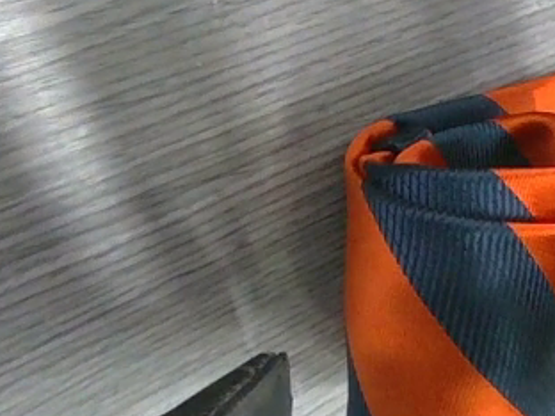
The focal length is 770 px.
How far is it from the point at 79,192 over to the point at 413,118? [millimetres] 66
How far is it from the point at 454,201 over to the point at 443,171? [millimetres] 5
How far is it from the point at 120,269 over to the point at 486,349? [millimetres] 66
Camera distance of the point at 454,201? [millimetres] 130
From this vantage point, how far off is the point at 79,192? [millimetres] 139
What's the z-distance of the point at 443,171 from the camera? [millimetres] 130
